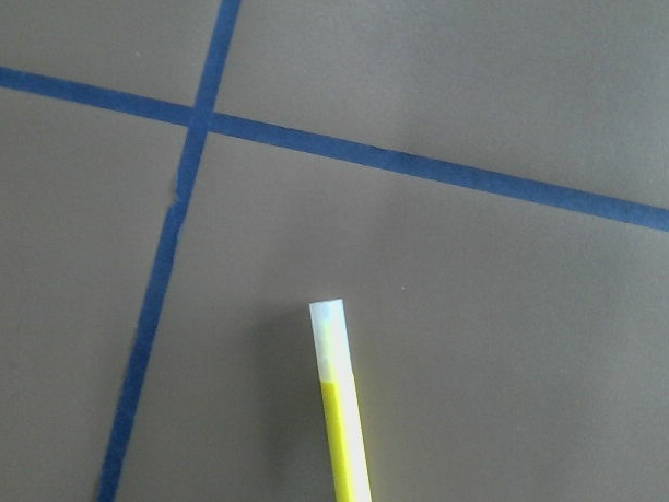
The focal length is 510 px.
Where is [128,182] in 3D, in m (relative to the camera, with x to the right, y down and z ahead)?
(-0.102, -0.034, 0.249)

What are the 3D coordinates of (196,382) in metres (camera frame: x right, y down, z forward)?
(-0.067, 0.063, 0.244)

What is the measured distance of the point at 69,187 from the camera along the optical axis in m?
0.250

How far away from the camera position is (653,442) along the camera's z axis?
0.234 meters

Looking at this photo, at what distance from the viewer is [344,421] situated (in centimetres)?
22.8

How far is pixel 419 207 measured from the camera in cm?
24.3

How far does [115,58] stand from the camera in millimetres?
252

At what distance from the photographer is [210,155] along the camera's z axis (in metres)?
0.248

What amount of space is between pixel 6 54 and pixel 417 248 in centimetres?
23.0

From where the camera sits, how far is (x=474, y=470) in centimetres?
23.7

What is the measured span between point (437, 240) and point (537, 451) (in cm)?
10.8

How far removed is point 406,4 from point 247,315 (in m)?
0.170

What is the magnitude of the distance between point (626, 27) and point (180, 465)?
11.80 inches

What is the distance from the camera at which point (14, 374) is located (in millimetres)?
248

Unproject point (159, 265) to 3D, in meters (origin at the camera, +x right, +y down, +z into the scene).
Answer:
(-0.086, 0.007, 0.247)

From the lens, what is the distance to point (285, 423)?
241mm

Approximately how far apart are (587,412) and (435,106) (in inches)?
6.32

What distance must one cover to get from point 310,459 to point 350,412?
3.4cm
